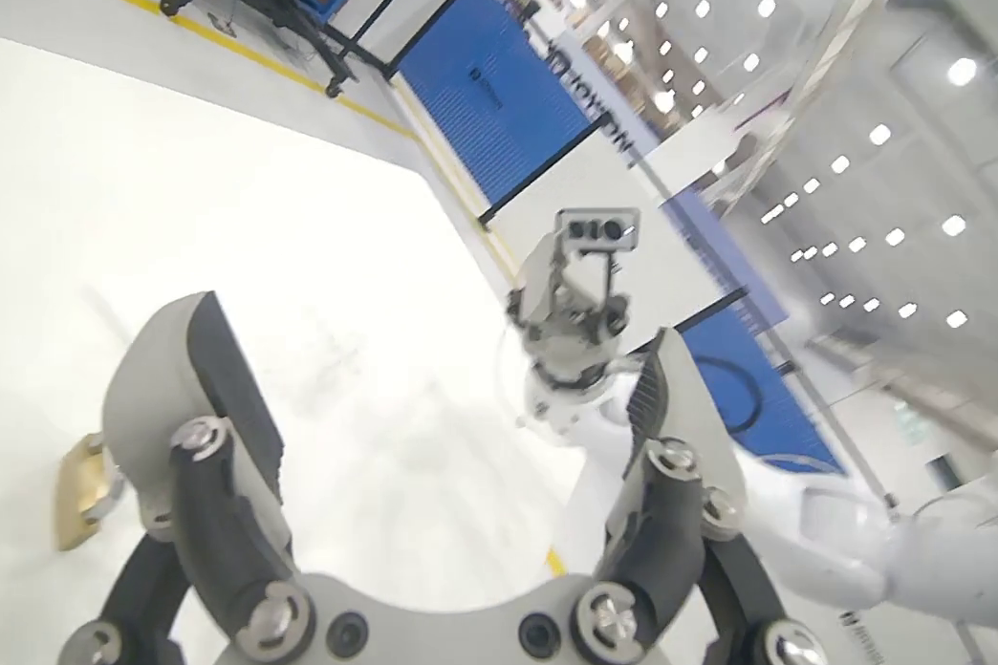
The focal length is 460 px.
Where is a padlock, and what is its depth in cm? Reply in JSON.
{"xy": [83, 489], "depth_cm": 19.2}
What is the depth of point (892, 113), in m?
3.52
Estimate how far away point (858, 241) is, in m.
4.26
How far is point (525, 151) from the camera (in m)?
3.40
